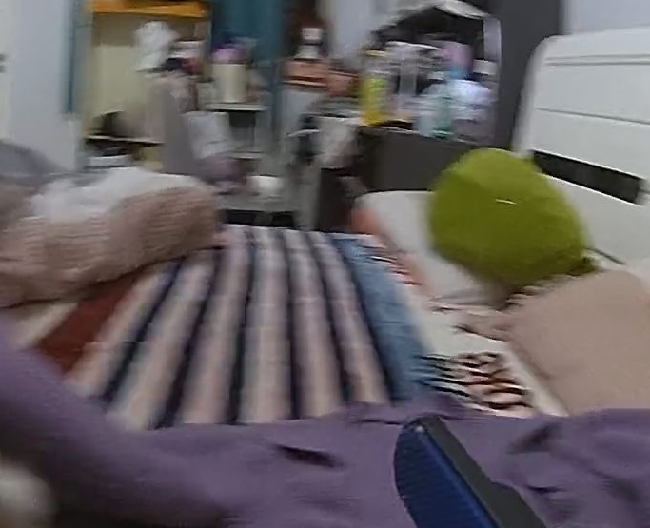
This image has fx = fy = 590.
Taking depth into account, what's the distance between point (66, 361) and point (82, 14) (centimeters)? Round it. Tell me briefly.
Going straight from point (66, 361) to point (82, 14) covers 268 cm.
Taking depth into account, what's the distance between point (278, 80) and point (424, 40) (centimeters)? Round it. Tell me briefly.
Going straight from point (278, 80) to point (424, 40) covers 88 cm.
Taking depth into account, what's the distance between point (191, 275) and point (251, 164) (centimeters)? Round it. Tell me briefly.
Going straight from point (191, 275) to point (251, 164) covers 208 cm.
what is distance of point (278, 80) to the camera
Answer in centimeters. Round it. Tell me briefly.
Point (278, 80) lies at roughly 309 cm from the camera.
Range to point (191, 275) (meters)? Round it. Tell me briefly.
In this image, the depth of point (191, 275) is roughly 1.08 m.
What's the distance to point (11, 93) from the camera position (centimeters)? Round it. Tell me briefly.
Relative to the camera, point (11, 93) sits at a depth of 288 cm.
